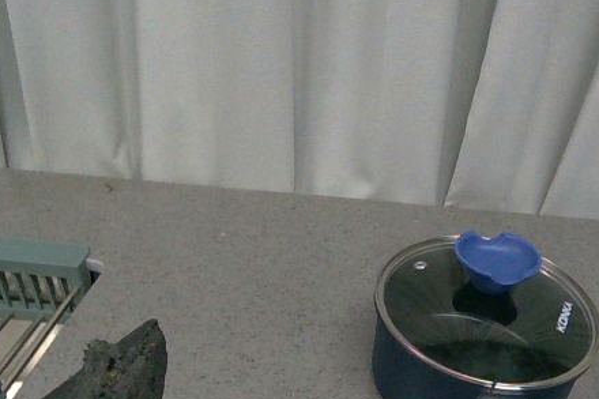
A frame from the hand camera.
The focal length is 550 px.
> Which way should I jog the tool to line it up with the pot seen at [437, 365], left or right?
right
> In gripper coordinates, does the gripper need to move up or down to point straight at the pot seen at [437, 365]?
down
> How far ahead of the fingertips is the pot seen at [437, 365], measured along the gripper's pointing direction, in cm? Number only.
19.6
